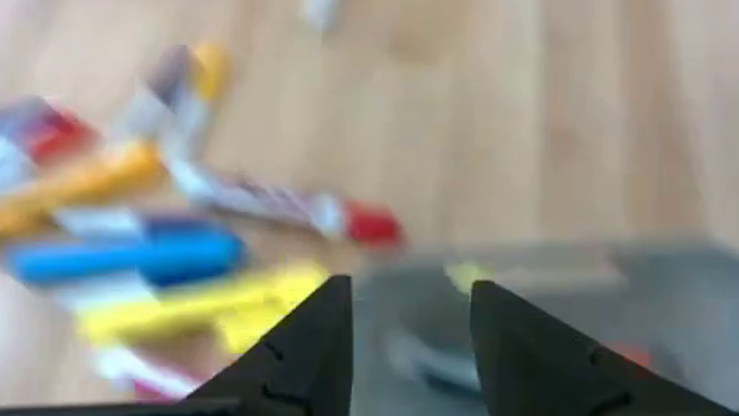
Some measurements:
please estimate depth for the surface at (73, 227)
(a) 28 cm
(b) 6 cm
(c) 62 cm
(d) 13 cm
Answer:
(a)
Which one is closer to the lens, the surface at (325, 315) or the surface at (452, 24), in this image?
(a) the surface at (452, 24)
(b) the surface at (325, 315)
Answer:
(b)
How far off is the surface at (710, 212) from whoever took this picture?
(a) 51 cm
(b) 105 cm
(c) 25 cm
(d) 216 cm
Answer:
(c)
